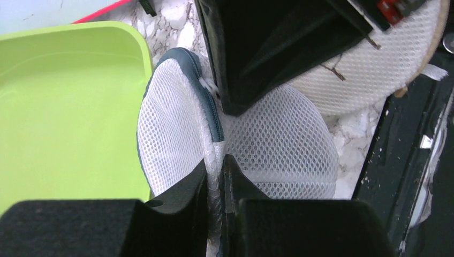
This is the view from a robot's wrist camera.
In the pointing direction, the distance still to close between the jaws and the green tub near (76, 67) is 22.5cm.
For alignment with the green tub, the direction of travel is left.
